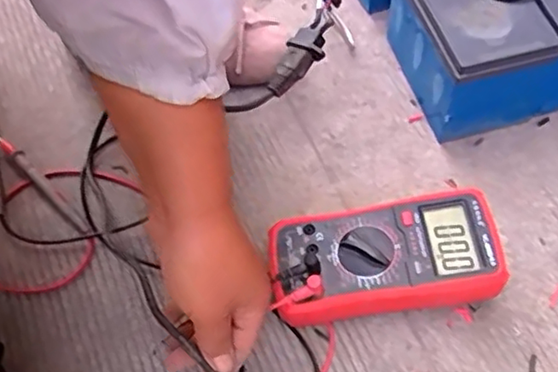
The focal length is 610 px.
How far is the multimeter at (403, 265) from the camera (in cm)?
51.2
